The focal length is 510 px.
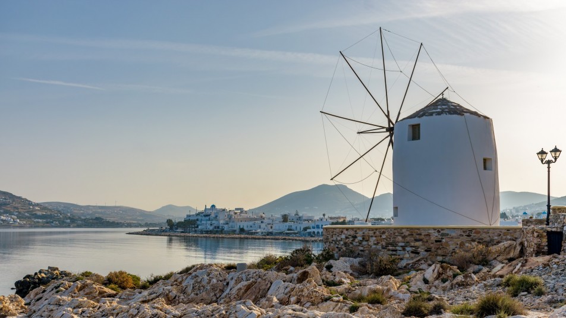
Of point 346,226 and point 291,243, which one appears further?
point 291,243

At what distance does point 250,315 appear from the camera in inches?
373

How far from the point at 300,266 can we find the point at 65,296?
6791 mm

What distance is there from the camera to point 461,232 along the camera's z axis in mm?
15039

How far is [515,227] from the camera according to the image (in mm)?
14945

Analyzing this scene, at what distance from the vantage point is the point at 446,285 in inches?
470

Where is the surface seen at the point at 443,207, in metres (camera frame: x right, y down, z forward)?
(5.55, 1.68, 17.61)

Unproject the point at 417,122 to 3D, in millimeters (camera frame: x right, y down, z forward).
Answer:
(4902, -1342, 18562)

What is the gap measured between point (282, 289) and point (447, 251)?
5.89 m

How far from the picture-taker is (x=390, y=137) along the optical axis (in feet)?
69.7

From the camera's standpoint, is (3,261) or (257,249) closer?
(3,261)

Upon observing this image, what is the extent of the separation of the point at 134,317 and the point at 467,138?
1272 cm

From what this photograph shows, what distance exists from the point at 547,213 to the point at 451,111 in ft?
16.7

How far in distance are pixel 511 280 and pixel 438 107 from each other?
8.99m

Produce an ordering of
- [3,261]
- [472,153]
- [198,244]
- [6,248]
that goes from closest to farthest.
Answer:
[472,153], [3,261], [6,248], [198,244]

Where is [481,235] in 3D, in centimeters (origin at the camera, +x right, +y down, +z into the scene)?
(582, 223, 1496)

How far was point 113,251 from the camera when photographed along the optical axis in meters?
57.8

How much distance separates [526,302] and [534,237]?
413 centimetres

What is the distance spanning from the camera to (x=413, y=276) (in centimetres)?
1315

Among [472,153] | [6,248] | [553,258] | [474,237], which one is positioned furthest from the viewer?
[6,248]

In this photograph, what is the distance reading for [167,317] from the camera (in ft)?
34.3

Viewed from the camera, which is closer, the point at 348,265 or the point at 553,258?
the point at 553,258

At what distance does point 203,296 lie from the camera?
41.3 ft
